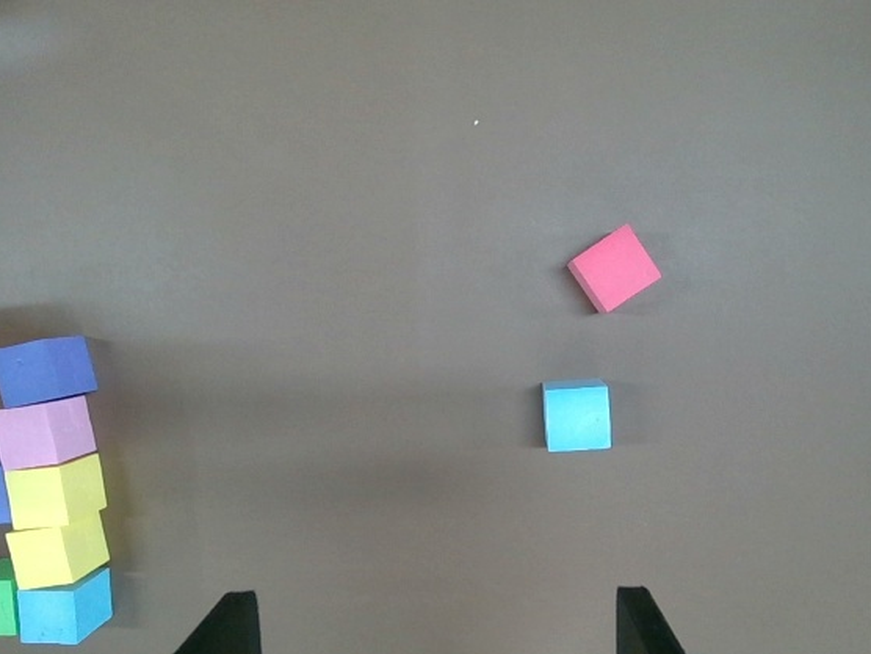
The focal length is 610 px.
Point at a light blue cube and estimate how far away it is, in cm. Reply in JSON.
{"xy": [61, 615], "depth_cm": 62.7}
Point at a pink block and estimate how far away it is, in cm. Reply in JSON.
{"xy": [616, 267], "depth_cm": 55.3}
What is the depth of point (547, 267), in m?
0.612
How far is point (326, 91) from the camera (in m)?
0.605
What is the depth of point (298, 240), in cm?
62.5
